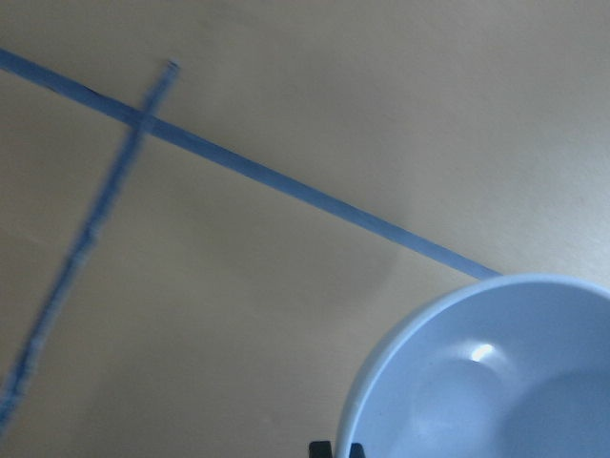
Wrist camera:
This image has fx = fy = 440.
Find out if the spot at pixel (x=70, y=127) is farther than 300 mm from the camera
No.
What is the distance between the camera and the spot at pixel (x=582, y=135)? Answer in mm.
I'd say 306 mm.
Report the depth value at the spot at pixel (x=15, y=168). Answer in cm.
The depth is 22.5 cm.
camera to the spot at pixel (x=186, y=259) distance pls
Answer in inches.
Roughly 9.7 in from the viewpoint.
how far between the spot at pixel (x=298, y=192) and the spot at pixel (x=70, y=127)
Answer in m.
About 0.126 m, straight-line.
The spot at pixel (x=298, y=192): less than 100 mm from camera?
No.
